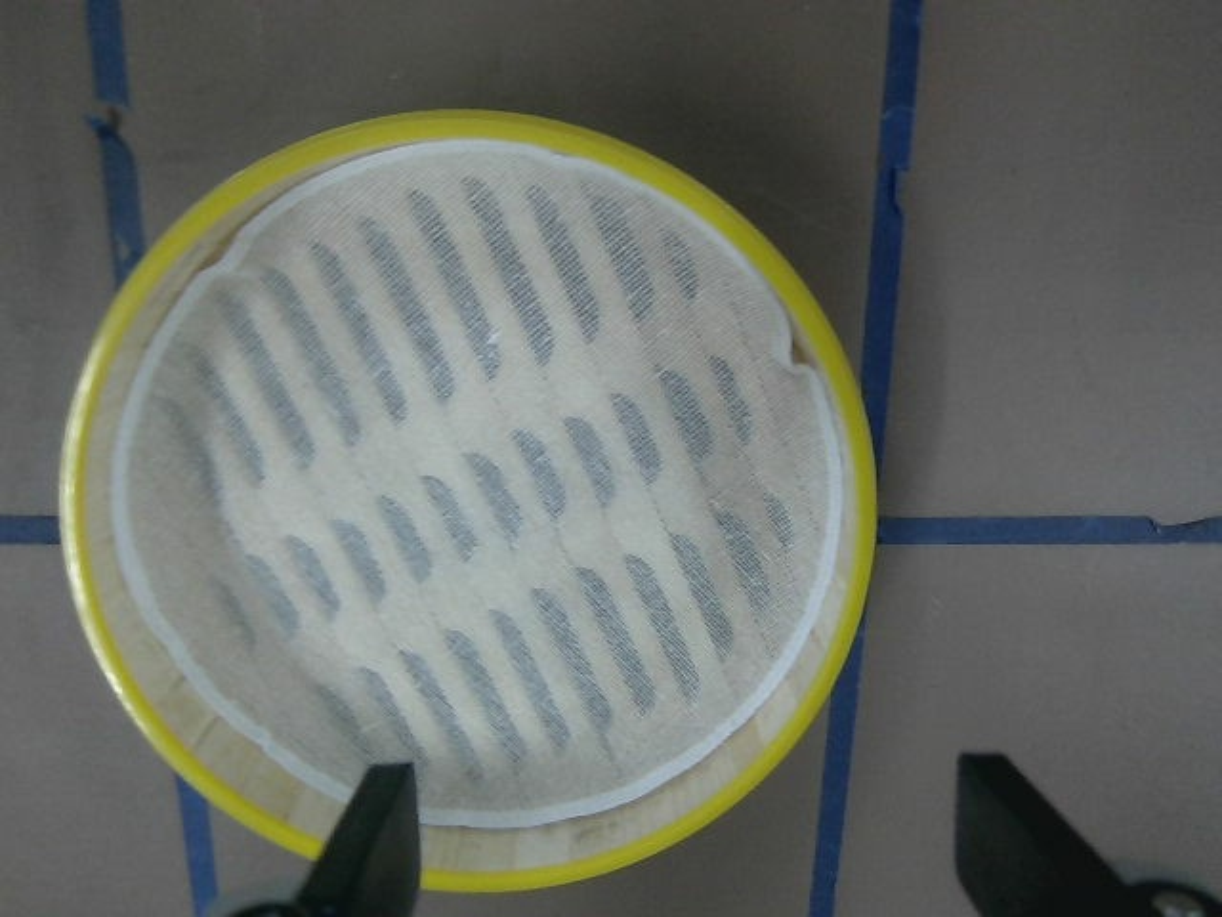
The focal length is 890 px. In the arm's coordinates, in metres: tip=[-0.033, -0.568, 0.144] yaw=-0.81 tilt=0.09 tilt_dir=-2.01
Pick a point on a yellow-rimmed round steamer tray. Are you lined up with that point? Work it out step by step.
Yellow-rimmed round steamer tray: at (468, 514)
Spot straight below the gripper: (638, 559)
Offset right in the image: about -0.053 m
Offset up in the image: about 0.016 m
Image right, in the arm's axes = (cos(yaw), sin(yaw)) = (cos(-0.81), sin(-0.81)) = (0.689, -0.724)
Image up, in the arm's axes = (-sin(yaw), cos(yaw)) = (0.724, 0.689)
Move = offset right * image right + offset up * image up = -0.053 * (0.689, -0.724) + 0.016 * (0.724, 0.689) = (-0.025, 0.049) m
Target = tip + move = (-0.033, -0.568) + (-0.025, 0.049) = (-0.058, -0.519) m
Distance to move = sqrt((-0.025)^2 + 0.049^2) = 0.055 m
Lined up (within 0.02 m)? 0.055 >= 0.02, so no
